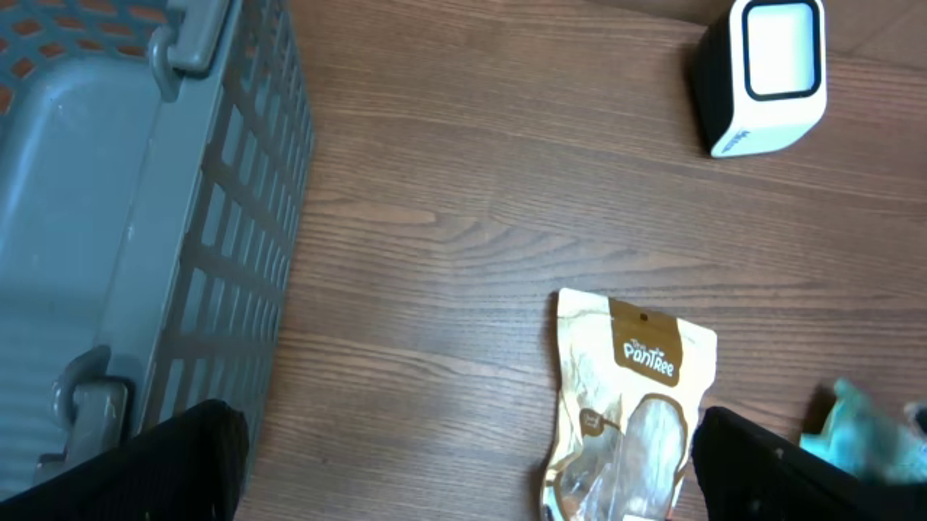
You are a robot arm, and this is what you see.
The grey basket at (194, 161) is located 13 centimeters from the end effector's fingertips.
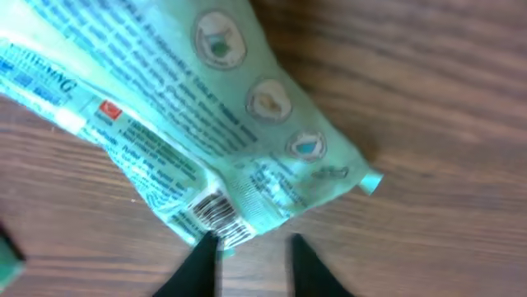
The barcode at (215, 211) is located 2 centimeters from the end effector's fingertips.
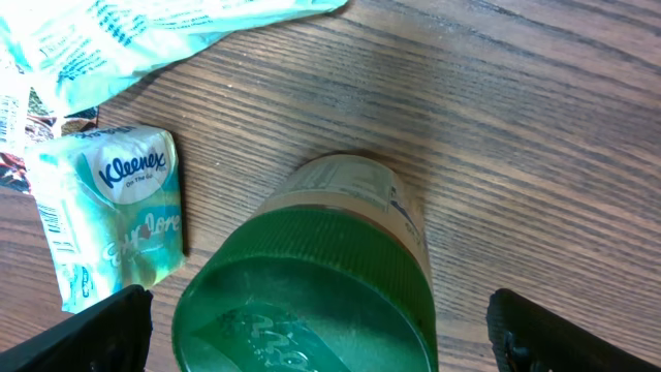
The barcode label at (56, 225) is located 11 centimeters from the end effector's fingertips.
